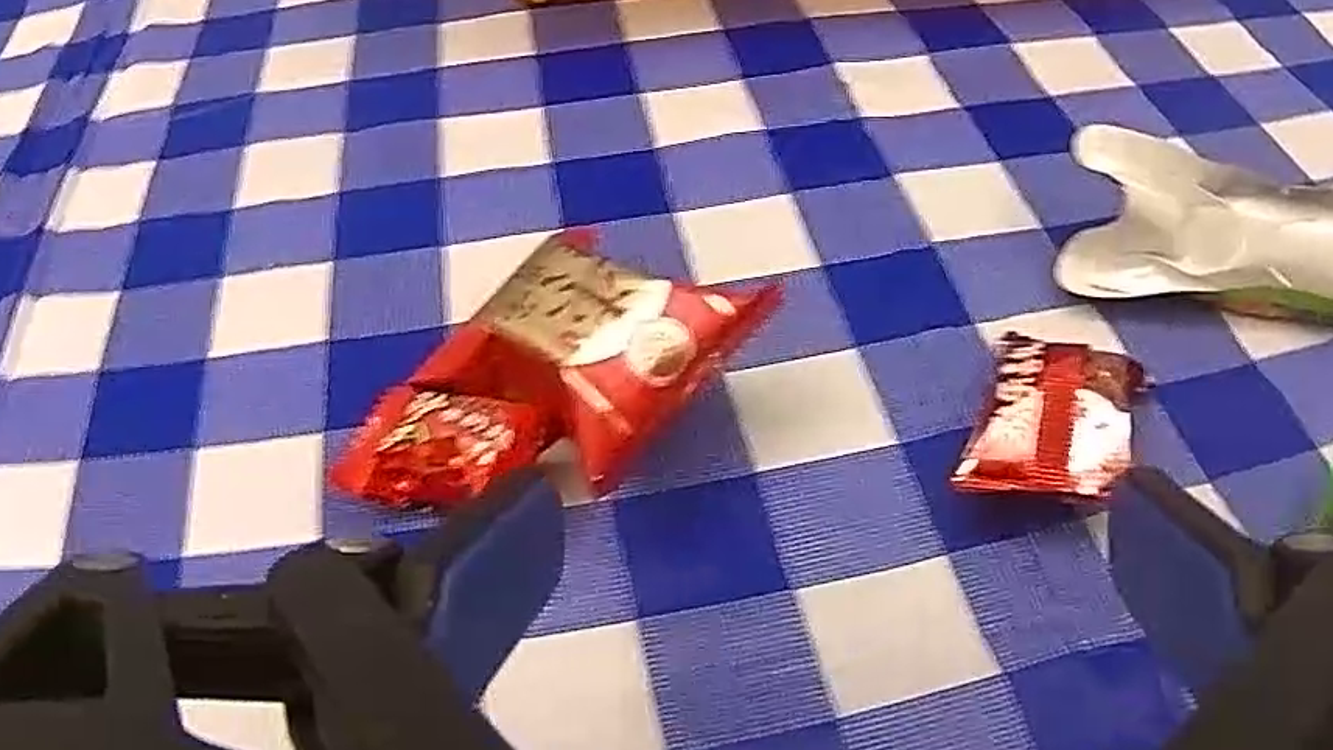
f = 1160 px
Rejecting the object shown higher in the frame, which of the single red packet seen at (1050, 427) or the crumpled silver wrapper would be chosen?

the single red packet

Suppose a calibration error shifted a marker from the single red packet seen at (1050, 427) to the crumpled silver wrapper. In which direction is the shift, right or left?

right

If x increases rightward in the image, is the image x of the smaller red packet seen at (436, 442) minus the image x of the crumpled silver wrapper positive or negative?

negative

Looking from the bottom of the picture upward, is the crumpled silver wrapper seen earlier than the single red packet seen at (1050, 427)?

no

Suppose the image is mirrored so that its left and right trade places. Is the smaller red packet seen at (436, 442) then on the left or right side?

right

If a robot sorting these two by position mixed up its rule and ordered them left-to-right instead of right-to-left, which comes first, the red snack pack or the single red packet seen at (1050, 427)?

the red snack pack

